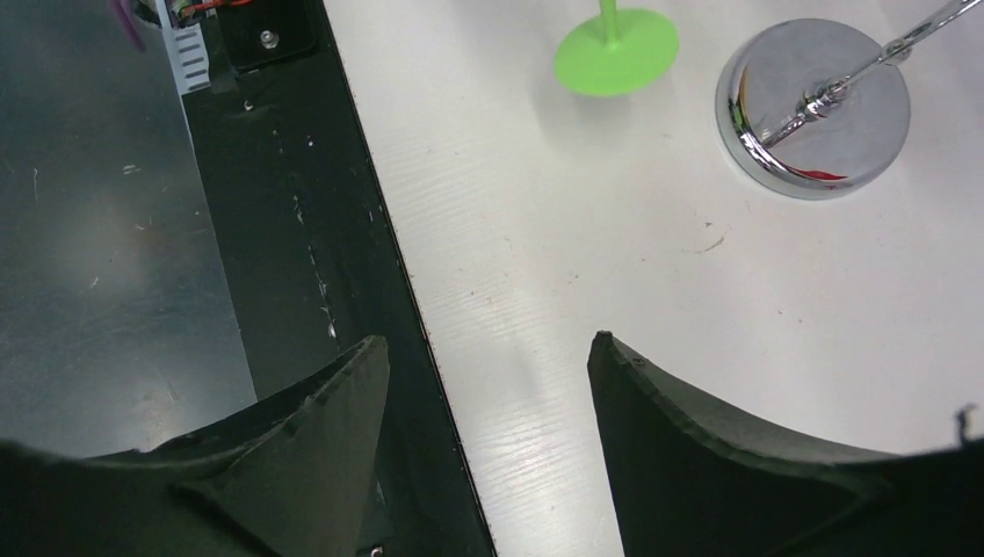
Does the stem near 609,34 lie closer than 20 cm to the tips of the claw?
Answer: Nope
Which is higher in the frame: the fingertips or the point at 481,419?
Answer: The fingertips
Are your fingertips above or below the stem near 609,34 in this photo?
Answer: Below
